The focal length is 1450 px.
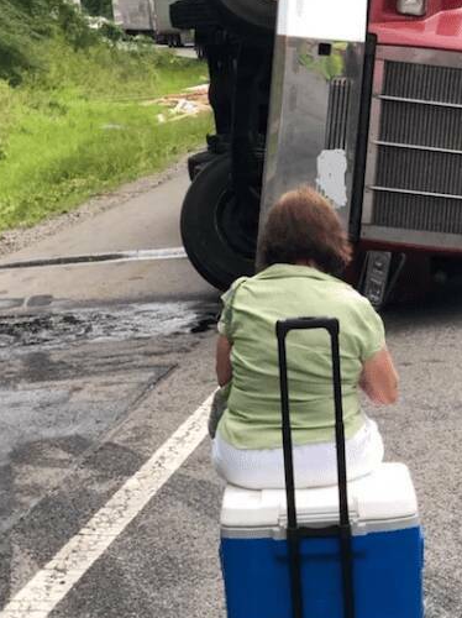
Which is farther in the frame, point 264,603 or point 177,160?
point 177,160

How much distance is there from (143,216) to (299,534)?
42.9 ft

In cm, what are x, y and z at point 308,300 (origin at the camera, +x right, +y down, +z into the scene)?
(22, -2, 416)

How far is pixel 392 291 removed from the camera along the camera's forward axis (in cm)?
996

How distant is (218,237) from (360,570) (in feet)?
22.3

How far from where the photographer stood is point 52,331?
10370 mm

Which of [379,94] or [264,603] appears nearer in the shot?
[264,603]

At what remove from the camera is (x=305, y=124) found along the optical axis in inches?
354

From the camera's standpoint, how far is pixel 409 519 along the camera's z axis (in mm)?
4023

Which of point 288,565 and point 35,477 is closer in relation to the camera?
point 288,565

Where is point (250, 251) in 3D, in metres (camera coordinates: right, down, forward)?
(0.14, -0.42, 10.70)

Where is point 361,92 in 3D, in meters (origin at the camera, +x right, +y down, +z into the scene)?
(0.81, -1.35, 9.00)

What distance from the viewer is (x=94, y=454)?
6.97m

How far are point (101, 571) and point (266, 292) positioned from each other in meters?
1.58

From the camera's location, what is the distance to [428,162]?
9215 millimetres

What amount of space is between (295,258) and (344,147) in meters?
4.91

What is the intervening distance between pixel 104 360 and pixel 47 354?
1.78 ft

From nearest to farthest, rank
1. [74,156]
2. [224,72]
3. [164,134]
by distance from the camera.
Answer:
[224,72], [74,156], [164,134]

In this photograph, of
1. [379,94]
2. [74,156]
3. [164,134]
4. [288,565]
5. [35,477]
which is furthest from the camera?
[164,134]

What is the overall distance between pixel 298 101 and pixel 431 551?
4.26m

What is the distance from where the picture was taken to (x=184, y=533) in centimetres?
566

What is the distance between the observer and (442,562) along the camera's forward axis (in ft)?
17.0

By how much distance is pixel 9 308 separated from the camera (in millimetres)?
11505
